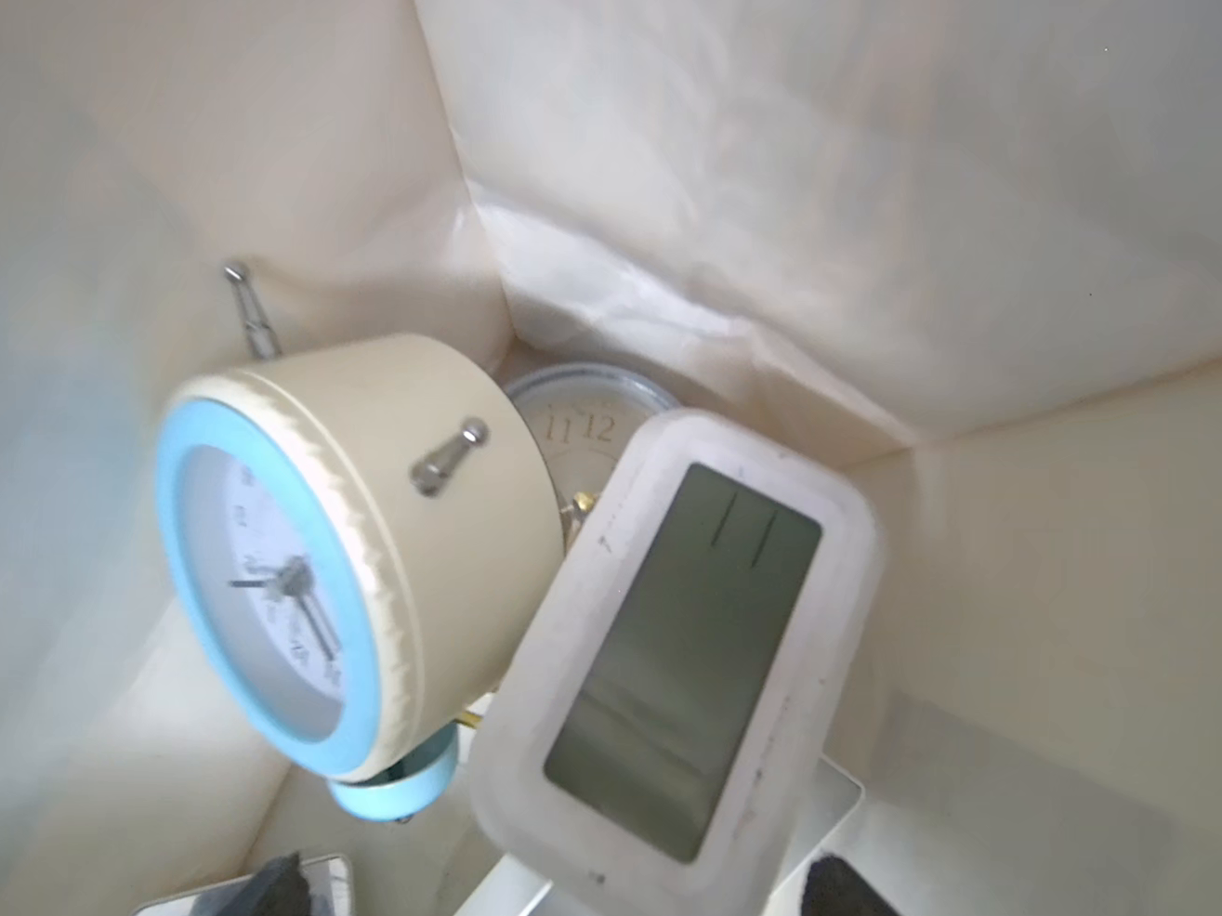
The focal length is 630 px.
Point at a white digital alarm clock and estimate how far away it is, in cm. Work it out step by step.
Location: (650, 739)
Edge pixels: (581, 899), (797, 455)
Size in pixels = sqrt((797 - 581)**2 + (899 - 455)**2) = 494 px
Actual size ~ 8.6 cm
Distance from the camera = focal length * actual size / size in pixels = 630 * 8.6 / 494 = 11.0 cm
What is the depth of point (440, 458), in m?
0.114
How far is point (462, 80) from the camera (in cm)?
12.2
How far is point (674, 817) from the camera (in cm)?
10.5
